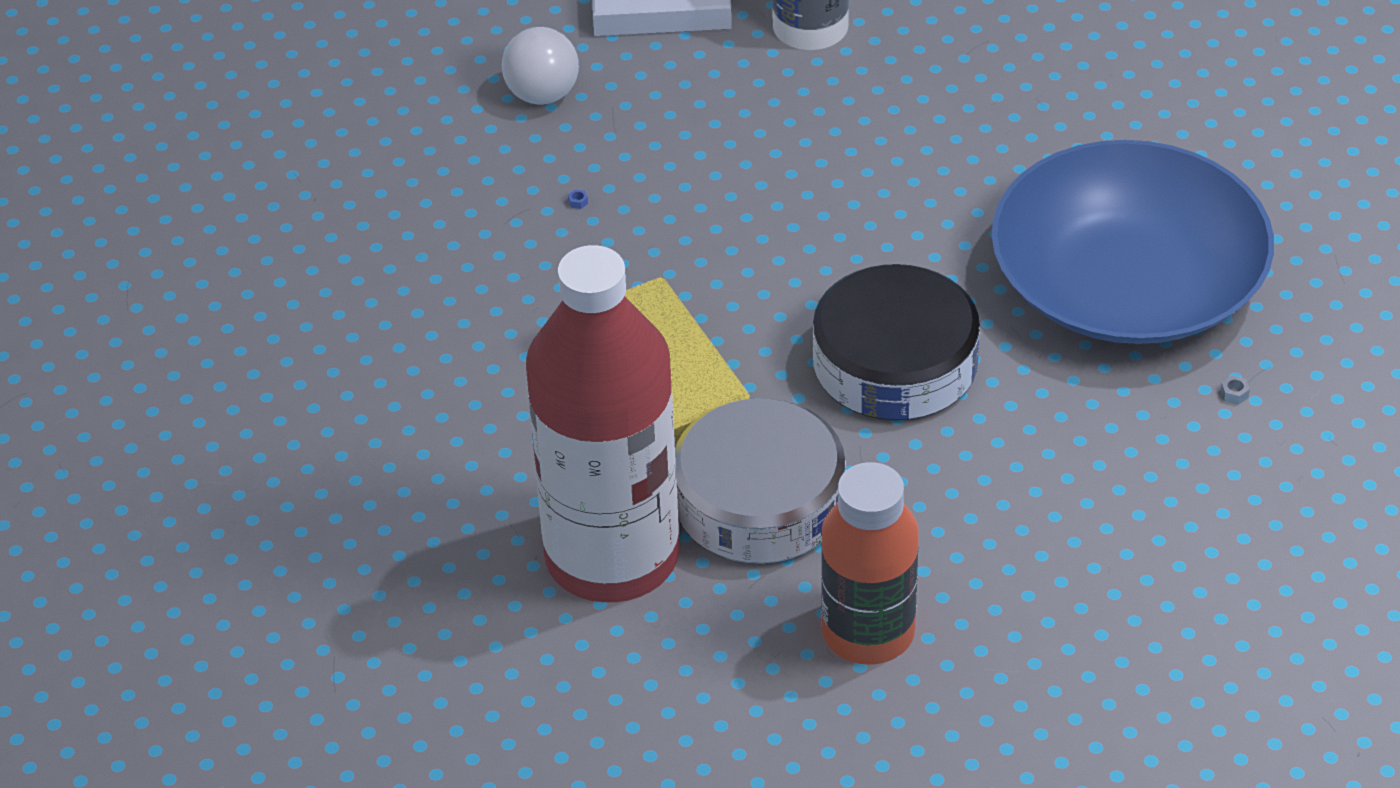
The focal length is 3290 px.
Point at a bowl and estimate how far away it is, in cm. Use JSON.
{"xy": [1132, 240], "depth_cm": 175.0}
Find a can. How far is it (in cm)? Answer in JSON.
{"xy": [757, 479], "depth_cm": 160.2}
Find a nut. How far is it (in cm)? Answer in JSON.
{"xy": [1235, 384], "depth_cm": 167.9}
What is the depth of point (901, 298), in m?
1.68
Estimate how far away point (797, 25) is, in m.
1.85
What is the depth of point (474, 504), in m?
1.64
